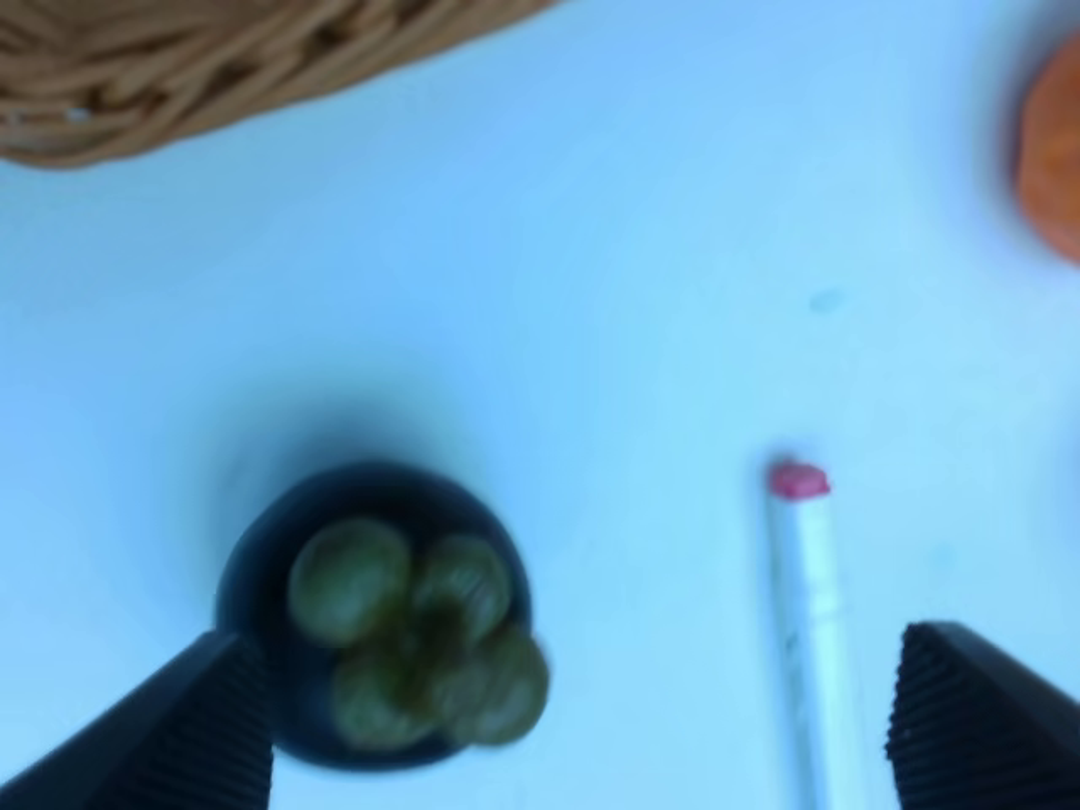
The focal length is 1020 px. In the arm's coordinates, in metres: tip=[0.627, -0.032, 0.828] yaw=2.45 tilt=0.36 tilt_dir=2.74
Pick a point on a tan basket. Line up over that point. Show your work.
Tan basket: at (107, 80)
Going straight down, the gripper lands at: (388, 403)
Error right in the image ≈ -0.049 m
Error up in the image ≈ 0.067 m
Image right, in the arm's axes = (cos(yaw), sin(yaw)) = (cos(2.45), sin(2.45)) = (-0.770, 0.638)
Image up, in the arm's axes = (-sin(yaw), cos(yaw)) = (-0.638, -0.770)
Move = error right · image right + error up · image up = -0.049 · (-0.770, 0.638) + 0.067 · (-0.638, -0.770) = (-0.005, -0.083) m
Target = tip + move = (0.627, -0.032) + (-0.005, -0.083) = (0.622, -0.115) m
Length of the move = √((-0.005)² + (-0.083)²) = 0.083 m
Lined up before moving (within 0.02 m)? 0.083 ≥ 0.02, so no
